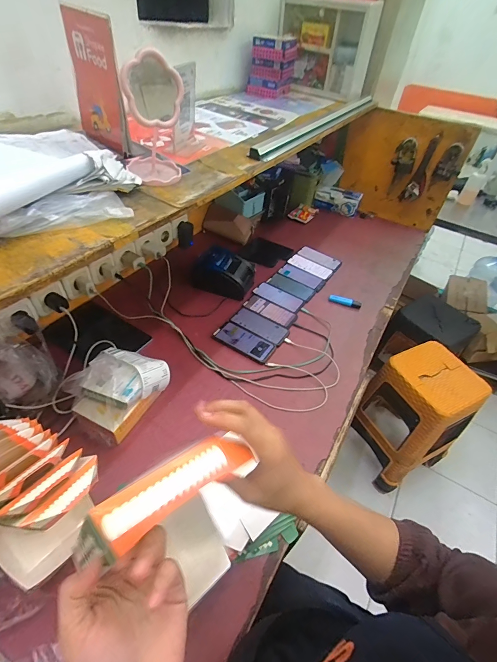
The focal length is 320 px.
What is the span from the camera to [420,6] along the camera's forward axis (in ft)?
4.41

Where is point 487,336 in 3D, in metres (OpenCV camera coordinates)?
(1.294, 0.032, 1.758)

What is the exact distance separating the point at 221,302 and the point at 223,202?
494 mm

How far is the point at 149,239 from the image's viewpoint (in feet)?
3.47

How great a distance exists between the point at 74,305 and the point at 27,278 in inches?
20.42

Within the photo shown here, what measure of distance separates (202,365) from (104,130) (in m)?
0.57

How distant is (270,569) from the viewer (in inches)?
22.08

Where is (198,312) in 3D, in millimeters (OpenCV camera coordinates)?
(-149, -54, 974)

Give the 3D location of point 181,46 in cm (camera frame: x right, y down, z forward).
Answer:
(-19.4, -82.4, 94.0)

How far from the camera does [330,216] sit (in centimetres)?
146.2

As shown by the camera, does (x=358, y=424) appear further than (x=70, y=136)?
Yes

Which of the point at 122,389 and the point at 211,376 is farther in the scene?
the point at 211,376

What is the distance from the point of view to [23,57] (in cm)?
63.6

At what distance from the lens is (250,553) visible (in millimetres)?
578

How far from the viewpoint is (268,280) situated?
3.674 ft

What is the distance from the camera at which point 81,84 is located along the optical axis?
66.2 cm

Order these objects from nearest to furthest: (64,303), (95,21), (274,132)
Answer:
(95,21) < (64,303) < (274,132)

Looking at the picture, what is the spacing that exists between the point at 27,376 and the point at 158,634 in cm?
63.2

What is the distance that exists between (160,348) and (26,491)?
515mm

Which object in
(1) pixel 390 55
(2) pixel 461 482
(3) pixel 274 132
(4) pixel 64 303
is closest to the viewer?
(4) pixel 64 303

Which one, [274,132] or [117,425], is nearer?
[117,425]

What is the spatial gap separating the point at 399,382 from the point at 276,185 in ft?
3.10

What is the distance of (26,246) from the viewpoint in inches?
17.09
